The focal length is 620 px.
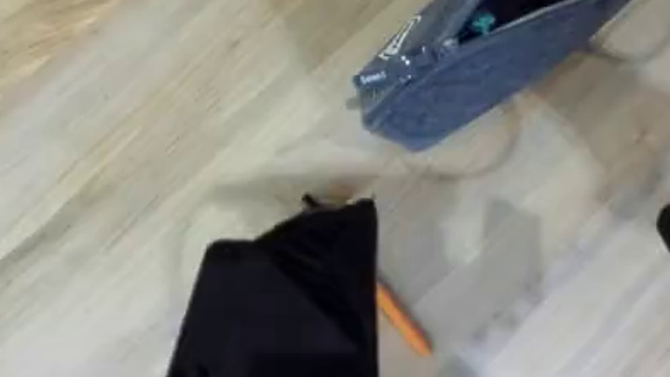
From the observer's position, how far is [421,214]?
1.529ft

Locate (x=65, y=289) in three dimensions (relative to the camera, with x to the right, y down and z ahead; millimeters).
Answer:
(-191, 71, 461)

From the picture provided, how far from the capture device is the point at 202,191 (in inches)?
18.38

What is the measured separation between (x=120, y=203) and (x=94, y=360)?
0.11 meters

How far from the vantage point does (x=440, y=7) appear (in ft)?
1.33

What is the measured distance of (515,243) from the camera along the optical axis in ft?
1.52

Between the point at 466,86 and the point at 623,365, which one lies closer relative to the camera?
the point at 466,86

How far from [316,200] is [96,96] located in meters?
0.18

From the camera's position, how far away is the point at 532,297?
0.46 m

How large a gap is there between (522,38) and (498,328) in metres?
0.21

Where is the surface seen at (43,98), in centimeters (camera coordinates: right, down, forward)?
(-21.4, -6.7, 47.2)

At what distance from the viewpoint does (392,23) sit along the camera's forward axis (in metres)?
0.48

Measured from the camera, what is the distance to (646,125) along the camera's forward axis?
47.3 cm

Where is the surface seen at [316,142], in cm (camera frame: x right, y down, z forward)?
(-1.4, -3.5, 47.0)

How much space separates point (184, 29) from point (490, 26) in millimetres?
228

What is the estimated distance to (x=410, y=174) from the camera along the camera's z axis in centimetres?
46.9

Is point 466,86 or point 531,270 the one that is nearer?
point 466,86

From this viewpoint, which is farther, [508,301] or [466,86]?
[508,301]

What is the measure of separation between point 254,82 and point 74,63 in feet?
0.44

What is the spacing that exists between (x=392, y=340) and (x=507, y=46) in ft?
0.74

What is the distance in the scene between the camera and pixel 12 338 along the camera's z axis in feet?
1.50
